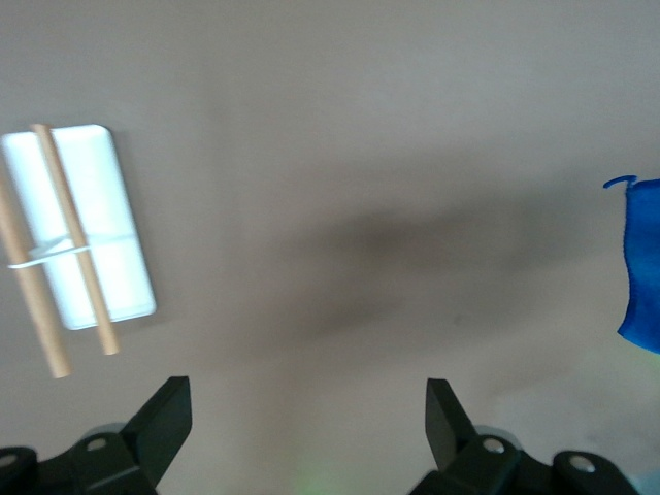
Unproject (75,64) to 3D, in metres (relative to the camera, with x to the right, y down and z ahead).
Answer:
(-0.288, -0.210, 0.443)

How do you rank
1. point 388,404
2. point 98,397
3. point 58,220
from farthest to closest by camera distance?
point 388,404
point 98,397
point 58,220

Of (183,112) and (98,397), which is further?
(98,397)

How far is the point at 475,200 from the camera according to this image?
0.61m

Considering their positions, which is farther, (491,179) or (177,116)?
(491,179)

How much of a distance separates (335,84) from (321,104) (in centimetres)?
3.3

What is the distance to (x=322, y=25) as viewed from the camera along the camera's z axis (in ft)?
1.64

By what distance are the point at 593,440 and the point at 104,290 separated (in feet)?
3.08

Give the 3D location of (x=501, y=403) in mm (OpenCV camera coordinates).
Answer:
(306, 275, 720)

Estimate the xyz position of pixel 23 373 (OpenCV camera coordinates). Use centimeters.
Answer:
(-39.4, 15.5, 50.3)

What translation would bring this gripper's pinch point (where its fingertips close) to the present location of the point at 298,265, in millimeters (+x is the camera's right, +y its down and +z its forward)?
(-38, -43, 399)

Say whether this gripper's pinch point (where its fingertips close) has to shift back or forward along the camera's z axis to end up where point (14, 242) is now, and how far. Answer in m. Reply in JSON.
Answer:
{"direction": "forward", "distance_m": 0.193}

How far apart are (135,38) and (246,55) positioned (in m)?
0.12

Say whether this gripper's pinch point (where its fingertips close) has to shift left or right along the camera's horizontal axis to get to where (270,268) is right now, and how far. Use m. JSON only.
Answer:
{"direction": "left", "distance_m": 0.076}

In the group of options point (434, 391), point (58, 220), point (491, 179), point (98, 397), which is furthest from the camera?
point (491, 179)

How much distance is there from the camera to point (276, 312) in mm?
571

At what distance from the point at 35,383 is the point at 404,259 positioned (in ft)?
1.72

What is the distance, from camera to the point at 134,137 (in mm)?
474

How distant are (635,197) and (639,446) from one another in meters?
0.73

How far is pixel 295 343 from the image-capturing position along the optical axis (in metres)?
0.59

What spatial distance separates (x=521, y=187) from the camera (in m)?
0.63

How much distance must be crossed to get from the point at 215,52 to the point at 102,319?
1.087 ft

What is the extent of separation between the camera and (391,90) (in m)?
0.54

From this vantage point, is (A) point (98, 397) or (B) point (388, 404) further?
(B) point (388, 404)

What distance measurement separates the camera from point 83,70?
17.55 inches

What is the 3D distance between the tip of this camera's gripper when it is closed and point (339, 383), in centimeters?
48.2

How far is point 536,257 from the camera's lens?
66.5cm
